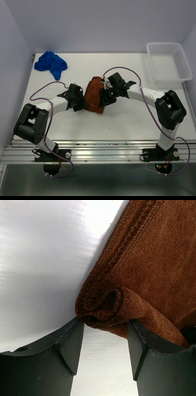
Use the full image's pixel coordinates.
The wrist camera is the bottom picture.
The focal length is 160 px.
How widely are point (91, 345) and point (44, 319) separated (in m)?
0.059

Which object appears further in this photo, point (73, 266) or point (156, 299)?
point (156, 299)

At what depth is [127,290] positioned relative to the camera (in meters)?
0.122

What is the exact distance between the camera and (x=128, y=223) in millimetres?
118

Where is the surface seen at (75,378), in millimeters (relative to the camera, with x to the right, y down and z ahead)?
(-26, 93, 185)

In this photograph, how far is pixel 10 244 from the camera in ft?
0.354

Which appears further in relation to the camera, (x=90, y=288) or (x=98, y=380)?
(x=98, y=380)

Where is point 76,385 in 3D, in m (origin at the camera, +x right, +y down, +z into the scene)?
(-0.026, 0.106, 0.192)

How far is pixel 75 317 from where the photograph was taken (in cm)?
13.4

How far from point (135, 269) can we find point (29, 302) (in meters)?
0.089

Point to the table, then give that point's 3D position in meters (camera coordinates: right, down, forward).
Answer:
[28,261], at (-0.049, -0.026, 0.116)

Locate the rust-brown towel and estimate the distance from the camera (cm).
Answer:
(175, 261), 14.2 cm

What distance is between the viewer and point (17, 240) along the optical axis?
10.8 centimetres

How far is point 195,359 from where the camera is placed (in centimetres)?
3.4

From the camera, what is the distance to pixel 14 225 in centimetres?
10.4

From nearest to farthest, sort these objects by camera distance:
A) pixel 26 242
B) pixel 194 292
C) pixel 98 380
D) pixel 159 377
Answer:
pixel 159 377 < pixel 26 242 < pixel 194 292 < pixel 98 380

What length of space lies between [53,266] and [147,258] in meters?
0.075

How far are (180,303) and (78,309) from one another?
0.108 metres

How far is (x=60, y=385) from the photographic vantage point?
0.084 metres
